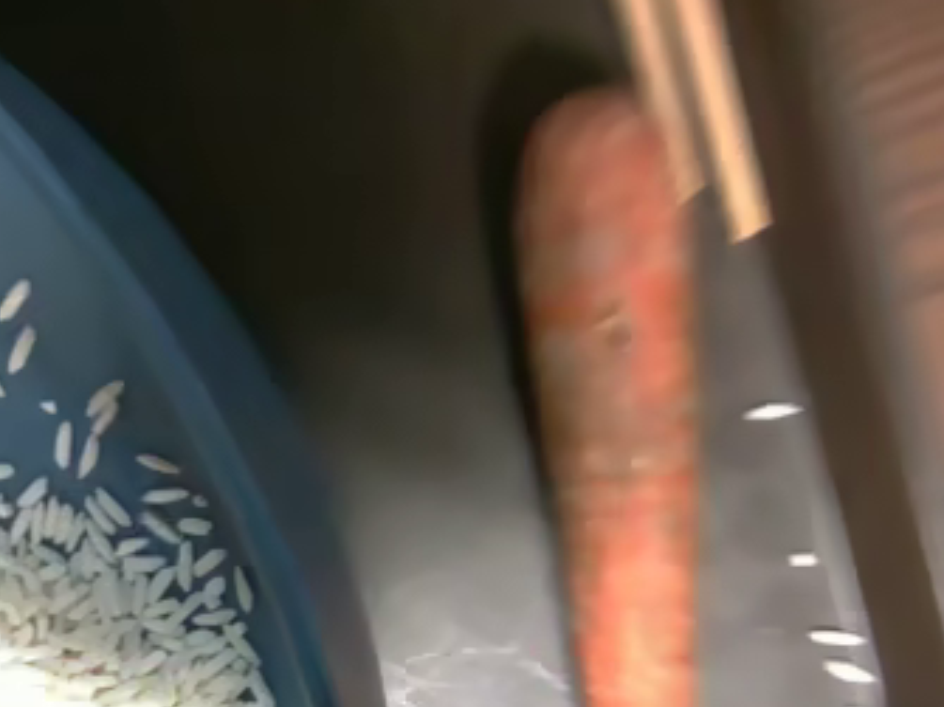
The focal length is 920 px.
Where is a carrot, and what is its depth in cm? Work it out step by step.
Pixel: (601, 235)
Edges: (554, 483), (693, 463)
Size in the image = sqrt((693 - 554)**2 + (483 - 463)**2) = 140 px
Actual size ~ 2.2 cm
Depth = focal length * actual size / size in the image = 920 * 2.2 / 140 = 14.5 cm
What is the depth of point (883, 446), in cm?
15.7
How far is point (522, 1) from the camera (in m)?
0.160
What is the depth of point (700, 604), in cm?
17.0
